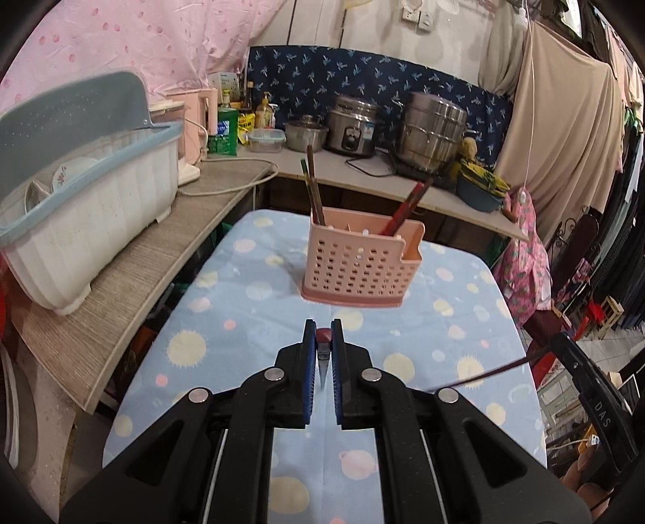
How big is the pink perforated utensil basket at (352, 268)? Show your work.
Real size ≈ 15.8 cm
Edge pixels: (356, 306), (370, 213)
Size in the image = √((370 - 356)² + (306 - 213)²) = 94 px
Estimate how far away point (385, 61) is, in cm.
89.2
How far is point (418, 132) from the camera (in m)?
0.812
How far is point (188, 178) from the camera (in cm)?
54.5
